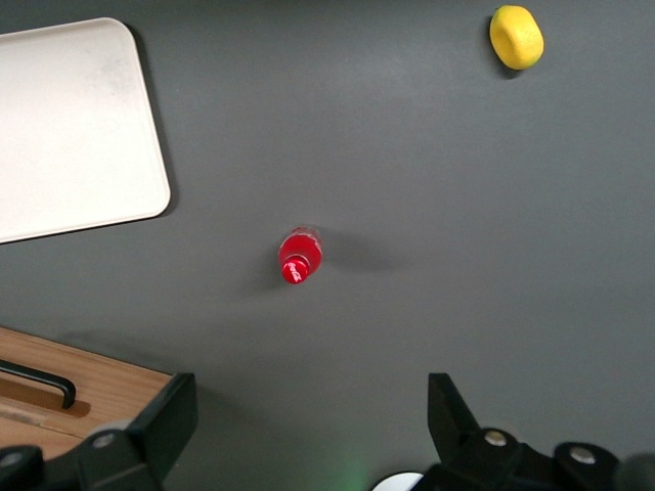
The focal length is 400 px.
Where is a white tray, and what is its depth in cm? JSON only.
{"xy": [83, 164], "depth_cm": 56.4}
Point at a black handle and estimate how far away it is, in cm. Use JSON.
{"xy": [7, 367], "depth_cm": 49.6}
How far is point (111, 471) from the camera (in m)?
0.082
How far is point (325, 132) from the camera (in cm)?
56.4
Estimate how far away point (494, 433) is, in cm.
9.6
